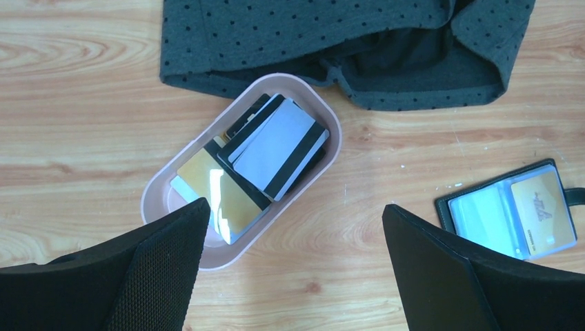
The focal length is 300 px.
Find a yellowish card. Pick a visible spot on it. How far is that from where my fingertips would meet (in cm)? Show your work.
Where the fingertips would meet: at (296, 205), depth ≈ 14.9 cm
Yellowish card: at (543, 209), depth ≈ 33.3 cm
Ahead = object depth - fingertip depth = 33.3 - 14.9 = 18.4 cm
Right of the fingertips ≈ 27.8 cm
Down from the fingertips ≈ 2.8 cm
Distance = √(ahead² + right² + down²) = √(18.4² + 27.8² + 2.8²) = 33.5 cm
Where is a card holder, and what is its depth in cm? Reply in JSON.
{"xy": [496, 213], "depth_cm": 33.1}
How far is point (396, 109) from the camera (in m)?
0.323
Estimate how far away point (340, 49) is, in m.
0.291
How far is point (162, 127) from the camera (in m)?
0.295
